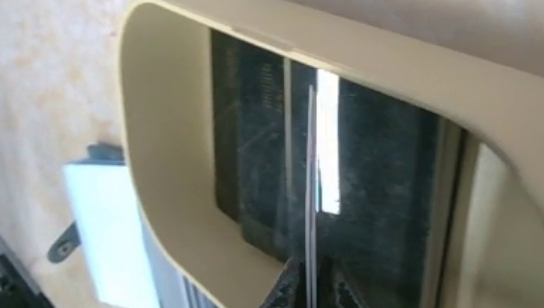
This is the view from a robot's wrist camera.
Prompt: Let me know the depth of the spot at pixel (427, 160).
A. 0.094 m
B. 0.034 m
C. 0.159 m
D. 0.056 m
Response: C

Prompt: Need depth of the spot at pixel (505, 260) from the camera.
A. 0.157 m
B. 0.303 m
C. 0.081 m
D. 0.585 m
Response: A

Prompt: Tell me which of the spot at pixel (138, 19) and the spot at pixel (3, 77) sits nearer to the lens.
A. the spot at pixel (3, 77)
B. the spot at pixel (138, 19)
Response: B

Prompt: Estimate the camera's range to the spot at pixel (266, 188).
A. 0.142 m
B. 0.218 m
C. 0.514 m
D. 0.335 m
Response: B

